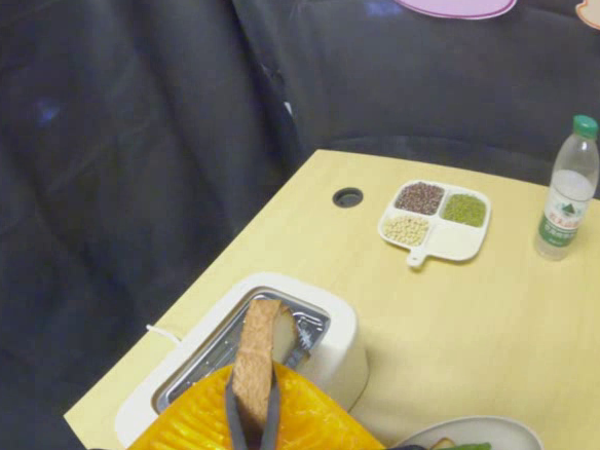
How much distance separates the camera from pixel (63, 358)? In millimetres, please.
around 552 millimetres

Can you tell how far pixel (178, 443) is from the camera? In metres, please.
around 0.07 metres

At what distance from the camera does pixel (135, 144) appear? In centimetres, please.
around 60 centimetres

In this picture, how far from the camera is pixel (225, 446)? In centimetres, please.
around 7 centimetres

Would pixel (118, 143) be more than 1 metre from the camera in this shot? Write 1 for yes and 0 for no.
0

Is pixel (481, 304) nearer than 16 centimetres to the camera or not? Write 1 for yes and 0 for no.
0

